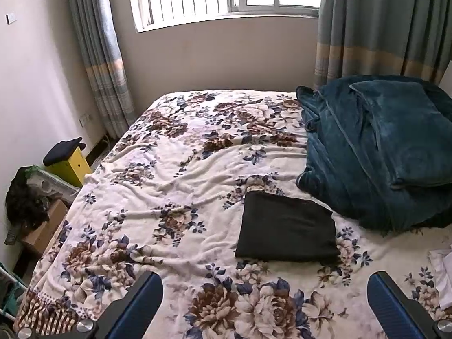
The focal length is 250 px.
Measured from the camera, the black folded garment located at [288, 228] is 76 cm away.
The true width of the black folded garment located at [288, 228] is 29 cm.
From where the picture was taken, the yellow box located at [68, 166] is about 133 cm away.
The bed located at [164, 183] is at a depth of 92 cm.
